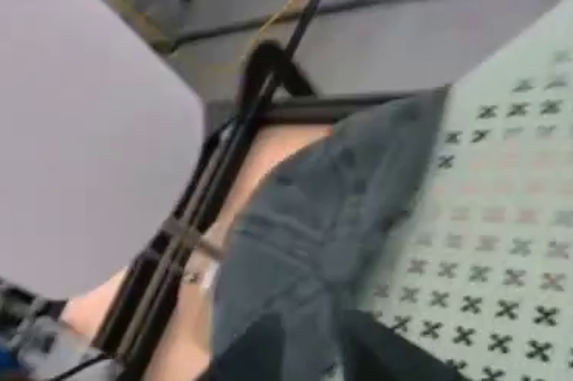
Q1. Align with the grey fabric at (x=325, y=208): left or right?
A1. Right

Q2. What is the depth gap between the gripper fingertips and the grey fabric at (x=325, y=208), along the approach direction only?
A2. 12.2 centimeters

